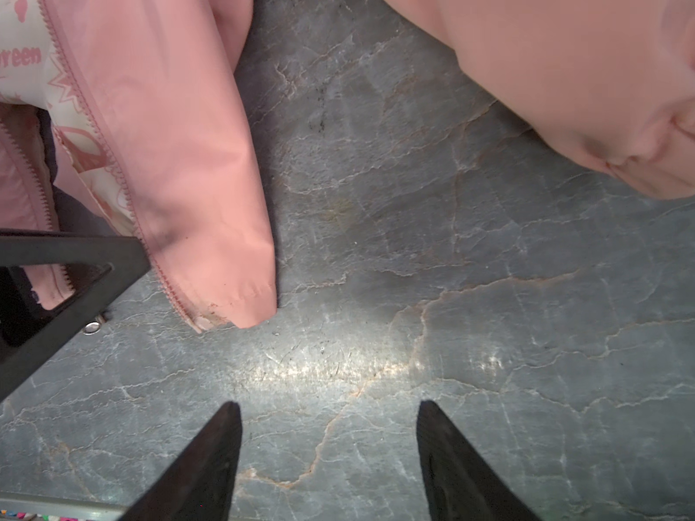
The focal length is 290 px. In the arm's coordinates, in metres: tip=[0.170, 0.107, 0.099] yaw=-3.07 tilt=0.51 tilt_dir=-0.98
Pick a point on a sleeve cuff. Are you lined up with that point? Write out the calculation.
Sleeve cuff: pixel (651, 149)
Spot straight below the gripper: (363, 334)
Error right in the picture ≈ 0.108 m
Error up in the picture ≈ 0.084 m
Picture right, in the arm's axes = (cos(yaw), sin(yaw)) = (cos(-3.07), sin(-3.07)) = (-0.997, -0.072)
Picture up, in the arm's axes = (-sin(yaw), cos(yaw)) = (0.072, -0.997)
Move = error right × picture right + error up × picture up = 0.108 × (-0.997, -0.072) + 0.084 × (0.072, -0.997) = (-0.102, -0.092) m
Goal = tip + move = (0.170, 0.107) + (-0.102, -0.092) = (0.068, 0.015) m
Distance to move = √((-0.102)² + (-0.092)²) = 0.137 m
Lined up (within 0.02 m)? 0.137 ≥ 0.02, so no
